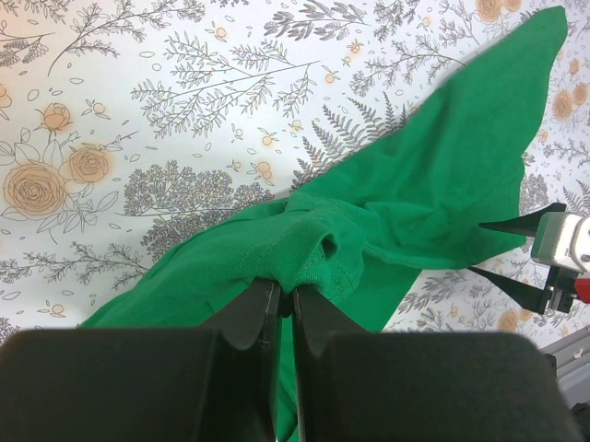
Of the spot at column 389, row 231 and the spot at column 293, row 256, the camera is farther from the spot at column 389, row 231.
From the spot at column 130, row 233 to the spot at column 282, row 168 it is 14.3 centimetres.
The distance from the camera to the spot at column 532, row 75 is 41.8 centimetres.
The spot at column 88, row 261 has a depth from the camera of 28.2 centimetres.
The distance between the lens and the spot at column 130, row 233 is 29.2 centimetres.
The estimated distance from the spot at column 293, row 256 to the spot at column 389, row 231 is 26.0 centimetres.
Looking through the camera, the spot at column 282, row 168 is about 33.6 centimetres away.
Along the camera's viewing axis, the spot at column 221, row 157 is 31.3 centimetres out.
